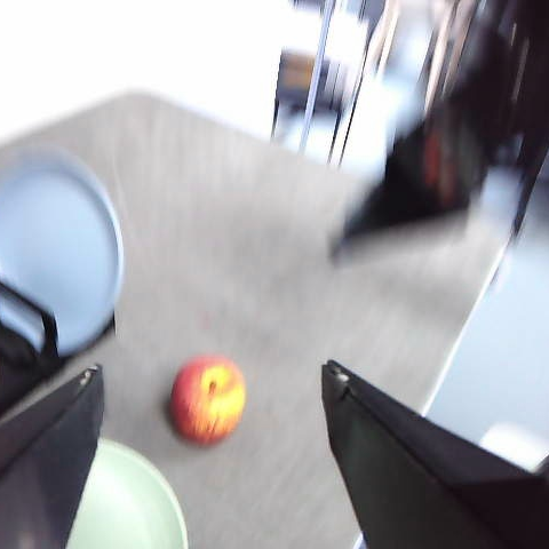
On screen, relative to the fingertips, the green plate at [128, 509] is lower.
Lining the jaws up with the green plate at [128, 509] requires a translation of 0.07 m left and 0.28 m down.
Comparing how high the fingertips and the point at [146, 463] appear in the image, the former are higher.
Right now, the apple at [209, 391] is 0.37 m from the gripper tips.
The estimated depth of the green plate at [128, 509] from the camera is 0.45 m.
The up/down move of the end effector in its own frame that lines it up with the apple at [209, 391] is 0.20 m down.
